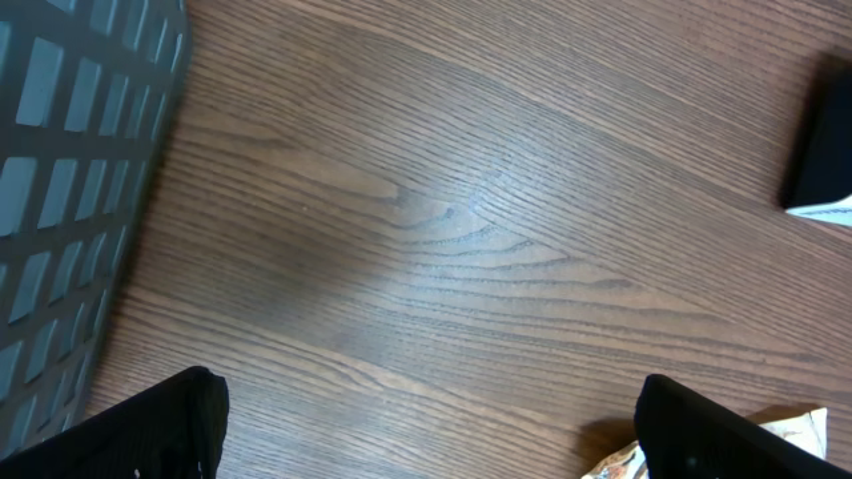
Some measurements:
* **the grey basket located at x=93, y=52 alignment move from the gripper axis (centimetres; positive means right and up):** (-11.5, 6.6)
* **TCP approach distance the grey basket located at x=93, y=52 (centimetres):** 9.1
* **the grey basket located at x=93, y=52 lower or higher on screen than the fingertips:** higher
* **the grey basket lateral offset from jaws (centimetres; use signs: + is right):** -11.5
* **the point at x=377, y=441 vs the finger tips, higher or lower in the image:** lower
